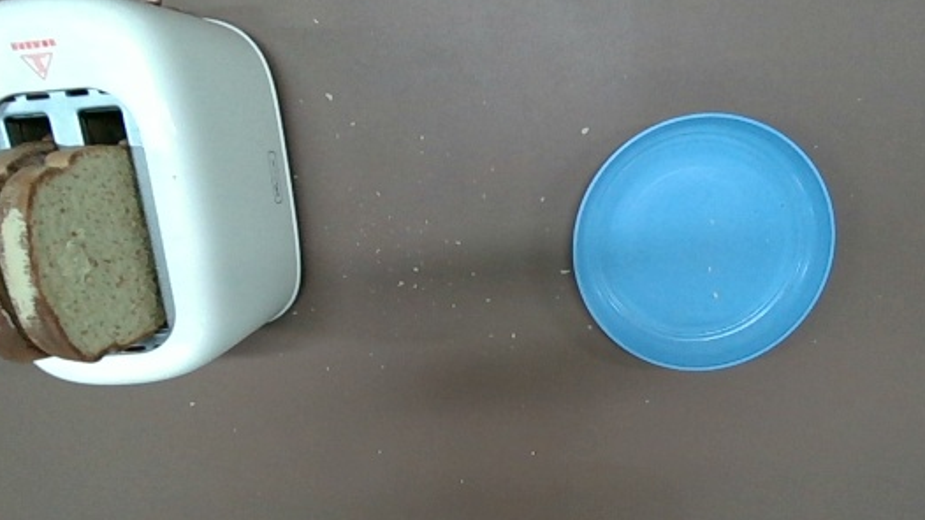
<question>Let's figure out how wide the blue plate is.</question>
<answer>About 20.1 cm</answer>
<question>Quick one: depth of the blue plate?</question>
<answer>About 53.5 cm</answer>
<question>So how far away from us is the white toaster in this picture?</question>
<answer>About 40.9 cm</answer>
